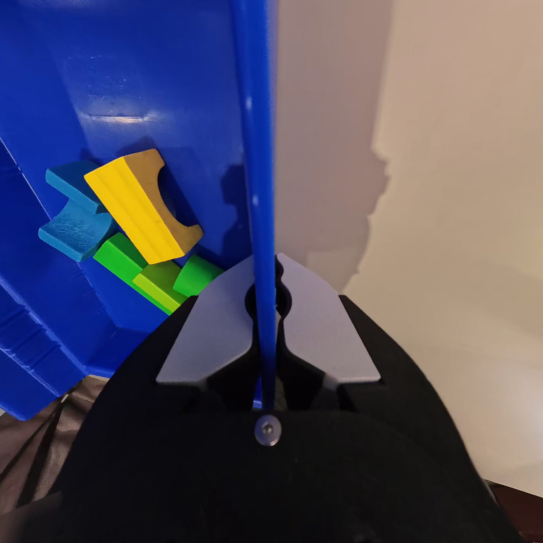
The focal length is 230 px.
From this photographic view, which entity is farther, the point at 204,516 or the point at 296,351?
the point at 296,351

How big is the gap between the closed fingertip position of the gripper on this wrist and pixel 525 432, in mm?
342

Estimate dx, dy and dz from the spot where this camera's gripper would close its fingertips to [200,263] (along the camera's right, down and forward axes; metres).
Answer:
(-0.049, 0.001, 0.015)

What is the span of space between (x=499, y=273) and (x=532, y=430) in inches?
9.13

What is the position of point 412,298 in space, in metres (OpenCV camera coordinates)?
(0.106, 0.020, 0.170)

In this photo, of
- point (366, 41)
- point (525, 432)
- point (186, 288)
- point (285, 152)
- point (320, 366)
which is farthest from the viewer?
point (525, 432)

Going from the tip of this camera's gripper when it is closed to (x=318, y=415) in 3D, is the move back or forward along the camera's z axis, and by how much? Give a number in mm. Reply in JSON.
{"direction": "back", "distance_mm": 92}

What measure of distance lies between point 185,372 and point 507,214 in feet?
0.58

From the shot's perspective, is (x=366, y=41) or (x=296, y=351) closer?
(x=296, y=351)

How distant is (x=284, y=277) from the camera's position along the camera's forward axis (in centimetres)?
10.8

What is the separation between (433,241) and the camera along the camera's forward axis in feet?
0.47

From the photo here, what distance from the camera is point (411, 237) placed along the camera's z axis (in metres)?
0.14

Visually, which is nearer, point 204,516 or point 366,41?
point 204,516

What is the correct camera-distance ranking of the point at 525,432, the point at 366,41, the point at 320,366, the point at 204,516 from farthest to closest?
the point at 525,432, the point at 366,41, the point at 320,366, the point at 204,516

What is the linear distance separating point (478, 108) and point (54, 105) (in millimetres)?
224

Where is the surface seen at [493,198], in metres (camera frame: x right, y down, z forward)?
(0.119, -0.039, 0.122)

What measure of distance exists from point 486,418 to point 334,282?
9.59 inches

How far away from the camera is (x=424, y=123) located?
109mm

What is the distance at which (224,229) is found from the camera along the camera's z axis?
0.511ft

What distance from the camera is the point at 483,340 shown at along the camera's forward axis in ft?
0.59

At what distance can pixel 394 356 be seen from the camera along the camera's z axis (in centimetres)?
7.1

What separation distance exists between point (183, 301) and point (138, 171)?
8.7cm

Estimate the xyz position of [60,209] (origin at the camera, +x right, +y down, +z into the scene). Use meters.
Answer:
(-0.162, -0.048, 0.175)

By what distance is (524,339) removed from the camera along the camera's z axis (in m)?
0.17

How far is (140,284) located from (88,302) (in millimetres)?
104

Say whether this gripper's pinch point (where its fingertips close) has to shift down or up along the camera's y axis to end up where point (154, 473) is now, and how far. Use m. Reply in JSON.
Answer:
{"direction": "down", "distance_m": 0.046}

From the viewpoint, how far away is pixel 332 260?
16.4cm
